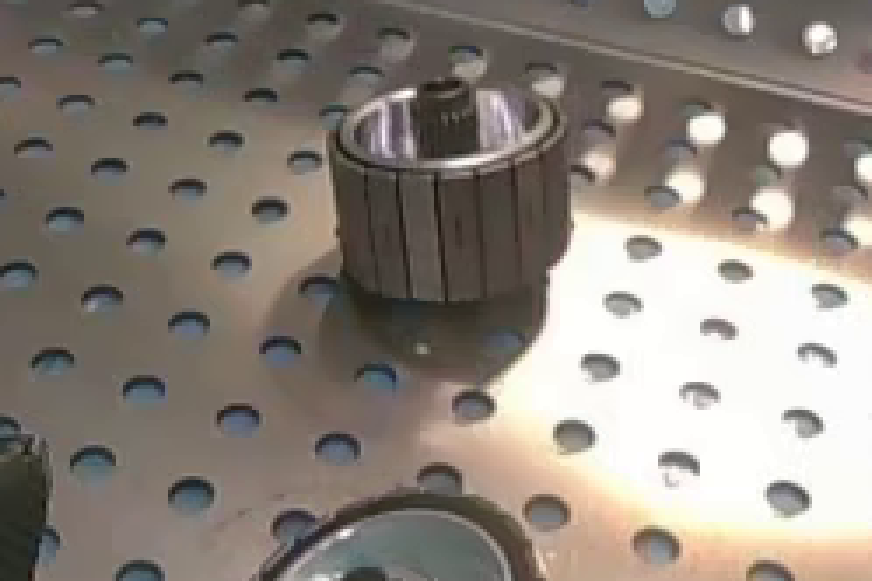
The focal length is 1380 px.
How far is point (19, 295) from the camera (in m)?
0.202
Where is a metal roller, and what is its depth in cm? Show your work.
Location: (453, 211)
Edges: (336, 197), (567, 183)
Size in the image = sqrt((567 - 336)**2 + (197 - 183)**2) = 231 px
Physical size ~ 3.3 cm
Distance from the camera = focal length * physical size / size in the image = 1380 * 3.3 / 231 = 19.7 cm
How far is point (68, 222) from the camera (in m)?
0.216
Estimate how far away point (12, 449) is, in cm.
9.7
